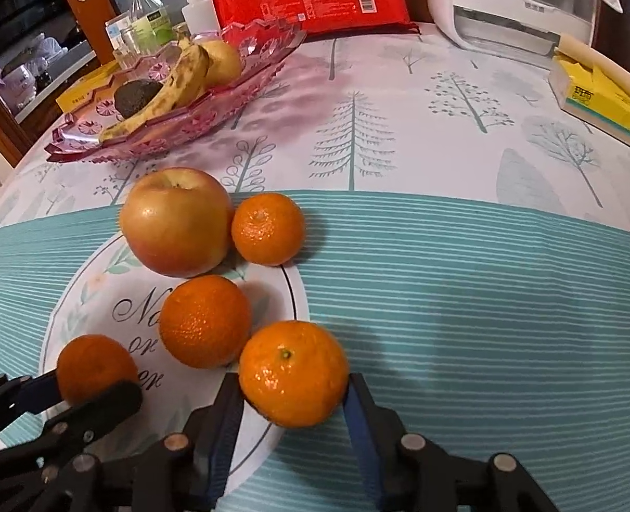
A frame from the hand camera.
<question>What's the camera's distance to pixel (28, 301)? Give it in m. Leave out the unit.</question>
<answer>0.198</answer>
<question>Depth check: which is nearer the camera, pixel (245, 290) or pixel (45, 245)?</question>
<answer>pixel (245, 290)</answer>
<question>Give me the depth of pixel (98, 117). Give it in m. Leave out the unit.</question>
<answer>0.283</answer>
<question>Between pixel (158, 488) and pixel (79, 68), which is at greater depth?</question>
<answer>pixel (79, 68)</answer>
